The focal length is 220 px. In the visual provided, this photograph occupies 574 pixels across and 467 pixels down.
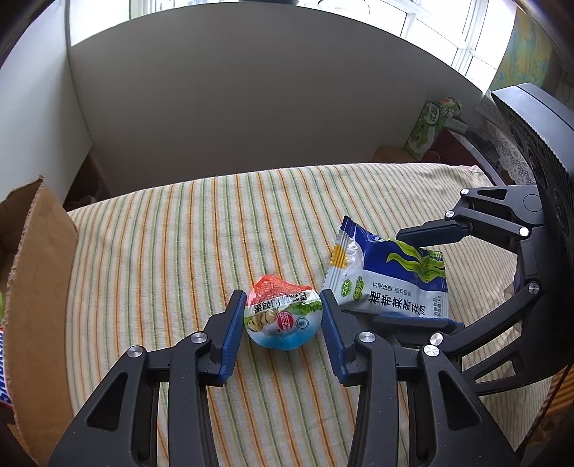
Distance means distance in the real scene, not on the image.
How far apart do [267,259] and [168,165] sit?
58.7 centimetres

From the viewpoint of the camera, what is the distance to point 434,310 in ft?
0.399

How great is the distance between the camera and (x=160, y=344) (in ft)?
0.333

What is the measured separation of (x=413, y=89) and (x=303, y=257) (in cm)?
78.7

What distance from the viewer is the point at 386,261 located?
0.132 m

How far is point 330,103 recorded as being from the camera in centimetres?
55.1

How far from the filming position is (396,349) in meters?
0.071

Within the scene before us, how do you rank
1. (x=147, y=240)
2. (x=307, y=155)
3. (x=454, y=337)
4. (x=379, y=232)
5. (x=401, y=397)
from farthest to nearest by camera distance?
1. (x=307, y=155)
2. (x=379, y=232)
3. (x=147, y=240)
4. (x=401, y=397)
5. (x=454, y=337)

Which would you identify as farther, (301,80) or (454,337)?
(301,80)

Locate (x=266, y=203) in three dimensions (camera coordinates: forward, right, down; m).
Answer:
(0.166, -0.012, -0.026)

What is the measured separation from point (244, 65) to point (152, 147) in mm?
330

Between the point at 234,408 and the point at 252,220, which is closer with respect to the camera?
the point at 234,408

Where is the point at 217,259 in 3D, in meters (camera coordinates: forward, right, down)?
(0.136, -0.042, 0.013)

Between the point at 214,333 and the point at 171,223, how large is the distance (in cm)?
9.7

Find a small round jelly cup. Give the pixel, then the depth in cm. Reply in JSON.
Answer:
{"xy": [282, 316], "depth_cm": 10.2}

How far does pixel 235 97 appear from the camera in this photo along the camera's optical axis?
0.468 meters

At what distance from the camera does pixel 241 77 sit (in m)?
0.427

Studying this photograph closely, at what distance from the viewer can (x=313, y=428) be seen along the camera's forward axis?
0.087 meters
